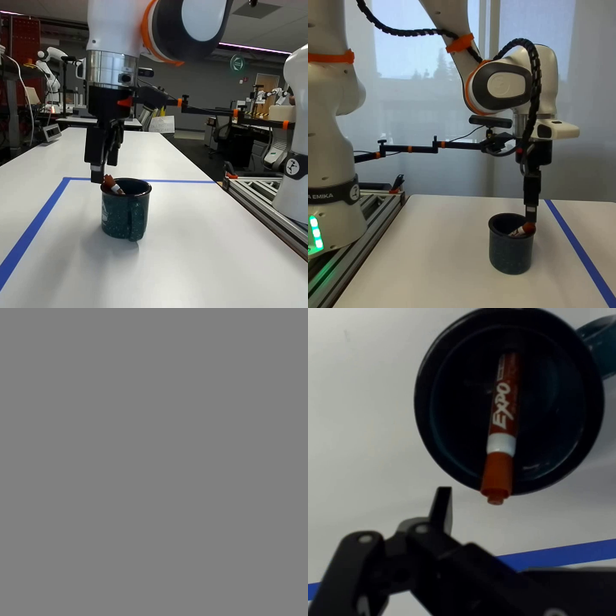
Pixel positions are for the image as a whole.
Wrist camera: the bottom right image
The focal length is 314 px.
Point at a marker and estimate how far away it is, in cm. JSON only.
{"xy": [502, 428], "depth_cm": 18.5}
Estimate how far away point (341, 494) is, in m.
0.308
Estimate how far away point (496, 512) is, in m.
0.305
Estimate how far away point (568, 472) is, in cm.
18.4
